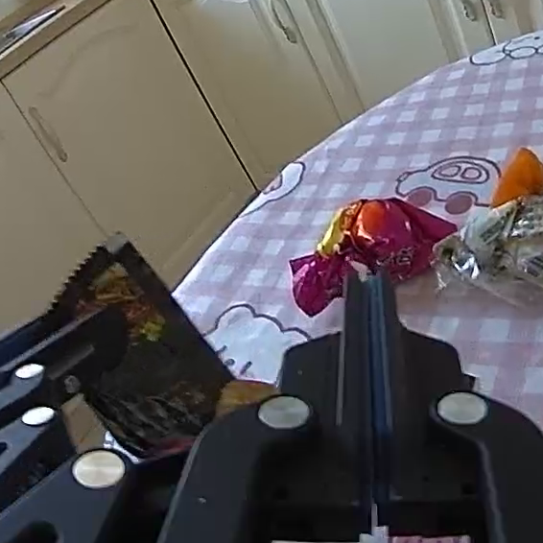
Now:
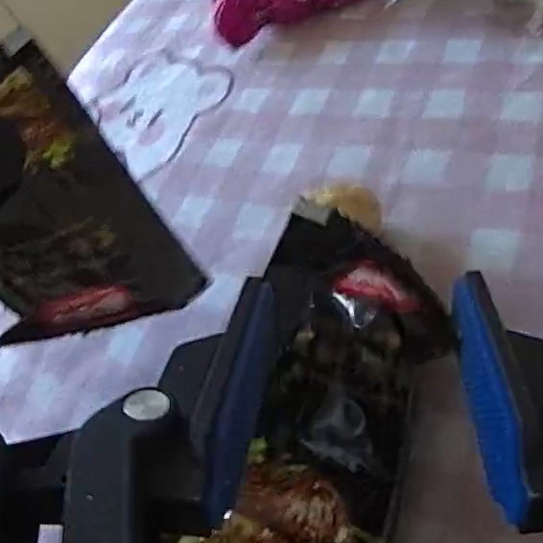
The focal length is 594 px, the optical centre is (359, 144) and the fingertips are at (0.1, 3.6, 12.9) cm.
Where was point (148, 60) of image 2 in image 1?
[234, 311]
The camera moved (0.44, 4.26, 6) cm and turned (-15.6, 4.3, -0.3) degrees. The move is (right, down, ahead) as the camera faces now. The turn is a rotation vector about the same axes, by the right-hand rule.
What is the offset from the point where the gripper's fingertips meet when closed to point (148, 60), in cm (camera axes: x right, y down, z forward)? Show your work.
Match in image 1: (234, 311)
Lens distortion: too large to triangulate
Depth ≈ 25.4 cm
Right of the camera ≈ -9.5 cm
Down from the camera ≈ -3.8 cm
From the fingertips = (right, down, depth) - fingertips = (-9.5, -3.8, 25.4) - (0.1, 3.6, 12.9) = (-9.6, -7.4, 12.5) cm
Is that point where the fingertips would close? no
